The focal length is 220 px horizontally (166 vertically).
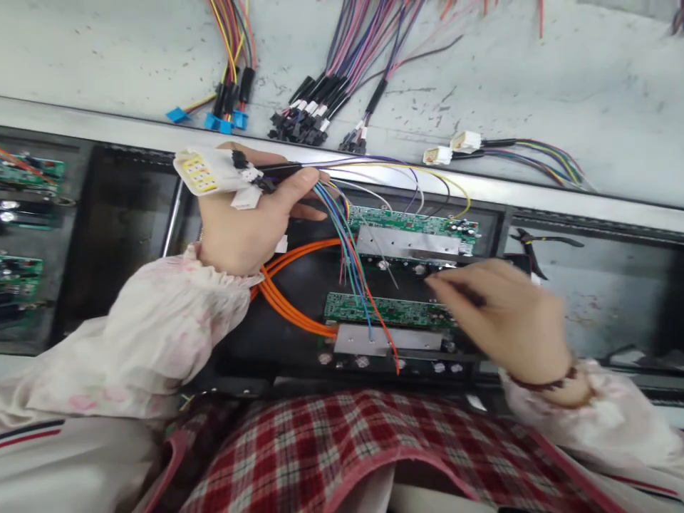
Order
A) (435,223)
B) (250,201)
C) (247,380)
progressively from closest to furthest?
(250,201) → (247,380) → (435,223)

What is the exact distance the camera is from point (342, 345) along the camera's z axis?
9.06 inches

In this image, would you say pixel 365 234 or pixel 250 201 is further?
pixel 365 234

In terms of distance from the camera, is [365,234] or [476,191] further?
[476,191]

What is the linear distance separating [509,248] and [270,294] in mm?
412

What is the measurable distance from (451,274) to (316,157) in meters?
0.201

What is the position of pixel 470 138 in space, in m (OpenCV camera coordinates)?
(0.152, -0.184, 0.259)

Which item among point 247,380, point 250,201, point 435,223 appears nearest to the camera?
point 250,201

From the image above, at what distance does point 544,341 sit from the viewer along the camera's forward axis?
0.497 ft

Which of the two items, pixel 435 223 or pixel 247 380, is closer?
pixel 247 380

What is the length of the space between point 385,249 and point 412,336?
0.410 feet

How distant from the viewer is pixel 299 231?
0.841 feet

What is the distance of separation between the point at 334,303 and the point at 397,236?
123 mm

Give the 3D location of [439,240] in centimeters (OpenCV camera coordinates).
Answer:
(10.3, -2.3, 23.4)

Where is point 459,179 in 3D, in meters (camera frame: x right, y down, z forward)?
(0.153, -0.132, 0.286)

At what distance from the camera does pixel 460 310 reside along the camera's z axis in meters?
0.183

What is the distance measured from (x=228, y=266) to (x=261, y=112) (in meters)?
0.264

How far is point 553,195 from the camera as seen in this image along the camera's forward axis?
282 mm

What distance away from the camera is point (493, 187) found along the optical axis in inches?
11.07

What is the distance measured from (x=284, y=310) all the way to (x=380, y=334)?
0.105 m

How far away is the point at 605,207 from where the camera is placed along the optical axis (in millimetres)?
281

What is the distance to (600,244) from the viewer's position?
40.2cm

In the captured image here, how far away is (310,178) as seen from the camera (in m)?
0.171
